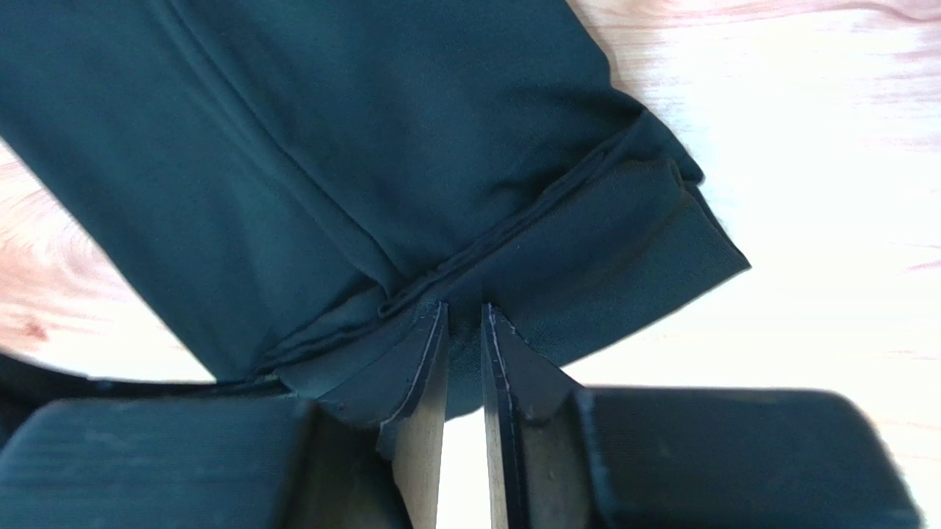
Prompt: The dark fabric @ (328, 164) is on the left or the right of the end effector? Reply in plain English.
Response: Left for the dark fabric @ (328, 164).

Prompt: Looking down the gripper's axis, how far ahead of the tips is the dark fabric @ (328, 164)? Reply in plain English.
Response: About 6 cm.

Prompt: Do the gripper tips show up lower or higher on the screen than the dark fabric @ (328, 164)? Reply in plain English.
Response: In the photo, the gripper tips appear lower than the dark fabric @ (328, 164).

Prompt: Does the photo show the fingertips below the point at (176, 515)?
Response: No.

